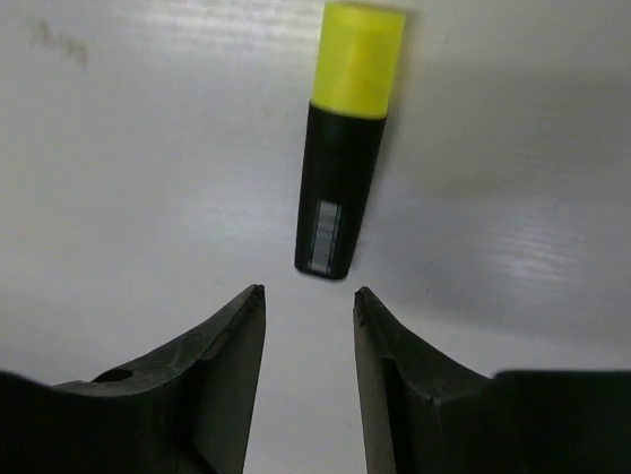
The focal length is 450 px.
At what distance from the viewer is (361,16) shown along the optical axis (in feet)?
0.445

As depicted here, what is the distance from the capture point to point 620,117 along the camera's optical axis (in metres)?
0.144

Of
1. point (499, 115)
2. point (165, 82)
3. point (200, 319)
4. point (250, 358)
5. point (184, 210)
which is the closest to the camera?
point (250, 358)

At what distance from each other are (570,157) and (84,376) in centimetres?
29.5

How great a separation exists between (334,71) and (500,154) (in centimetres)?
6.7

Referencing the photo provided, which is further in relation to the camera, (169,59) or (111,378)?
(169,59)

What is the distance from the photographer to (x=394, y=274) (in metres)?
0.193

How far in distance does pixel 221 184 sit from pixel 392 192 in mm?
74

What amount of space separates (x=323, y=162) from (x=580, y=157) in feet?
0.297

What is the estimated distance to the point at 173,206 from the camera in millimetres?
205

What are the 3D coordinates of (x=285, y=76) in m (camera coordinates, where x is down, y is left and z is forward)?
(-0.060, 0.011, 0.165)

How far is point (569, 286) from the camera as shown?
0.578 ft

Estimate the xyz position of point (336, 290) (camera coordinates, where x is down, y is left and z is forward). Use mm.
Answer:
(24, -10, 205)

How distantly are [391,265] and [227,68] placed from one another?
10.3 centimetres

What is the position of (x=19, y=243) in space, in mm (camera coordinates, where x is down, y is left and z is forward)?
(4, 160, 241)

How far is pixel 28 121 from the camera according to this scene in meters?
0.202

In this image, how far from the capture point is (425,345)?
9.4 cm

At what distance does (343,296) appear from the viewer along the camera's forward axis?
0.674 feet

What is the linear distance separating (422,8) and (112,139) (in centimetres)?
13.8

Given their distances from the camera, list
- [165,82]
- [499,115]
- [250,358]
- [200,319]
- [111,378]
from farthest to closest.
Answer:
[200,319]
[165,82]
[499,115]
[250,358]
[111,378]

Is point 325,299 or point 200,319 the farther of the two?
point 200,319

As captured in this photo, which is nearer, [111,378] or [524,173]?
[111,378]

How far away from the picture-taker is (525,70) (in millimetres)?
145
